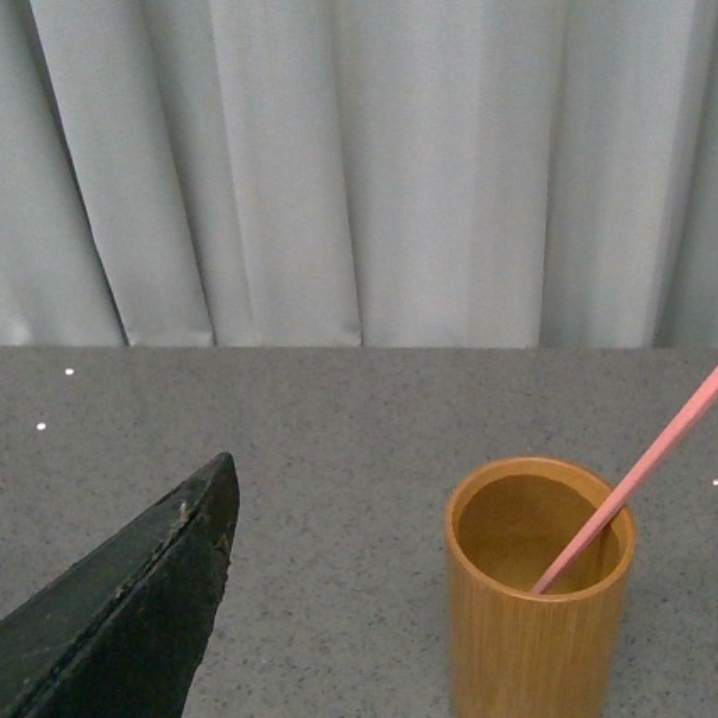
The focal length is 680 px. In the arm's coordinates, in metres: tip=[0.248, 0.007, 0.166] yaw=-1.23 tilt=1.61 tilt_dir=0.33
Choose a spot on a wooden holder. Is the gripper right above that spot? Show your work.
Wooden holder: pixel (533, 654)
Spot straight below the gripper: below the picture
Offset right in the picture ≈ 0.023 m
Offset up in the picture ≈ 0.097 m
Picture right, in the arm's axes = (cos(yaw), sin(yaw)) = (cos(-1.23), sin(-1.23)) = (0.334, -0.942)
Picture up, in the arm's axes = (-sin(yaw), cos(yaw)) = (0.942, 0.334)
Move = offset right · picture right + offset up · picture up = 0.023 · (0.334, -0.942) + 0.097 · (0.942, 0.334) = (0.099, 0.011) m
Target = tip + move = (0.248, 0.007) + (0.099, 0.011) = (0.347, 0.018) m
Distance to move = √(0.099² + 0.011²) = 0.100 m
Lined up (within 0.02 m)? 0.100 ≥ 0.02, so no
